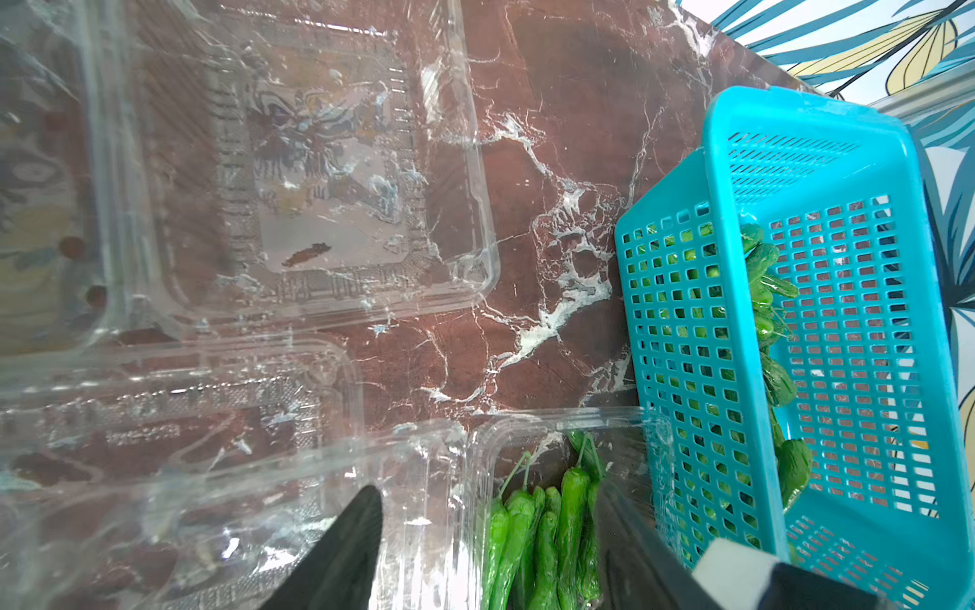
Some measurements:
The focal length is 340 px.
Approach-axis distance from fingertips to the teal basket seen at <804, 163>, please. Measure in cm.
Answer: approx. 22.4 centimeters
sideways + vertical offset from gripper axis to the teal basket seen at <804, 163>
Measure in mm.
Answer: right by 251 millimeters and up by 59 millimeters
